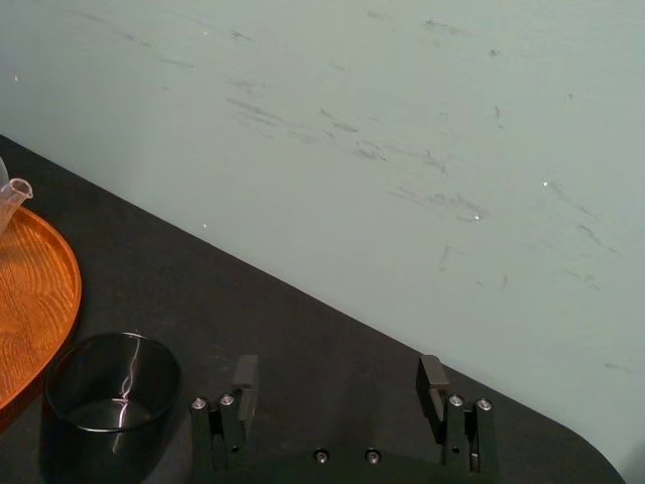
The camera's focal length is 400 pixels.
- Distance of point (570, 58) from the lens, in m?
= 0.301
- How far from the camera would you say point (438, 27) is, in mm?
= 322
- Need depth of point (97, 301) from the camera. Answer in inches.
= 12.8
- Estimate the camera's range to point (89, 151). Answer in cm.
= 48.5
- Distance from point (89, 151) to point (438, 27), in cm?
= 42.1
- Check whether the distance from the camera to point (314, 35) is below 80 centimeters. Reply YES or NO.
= YES
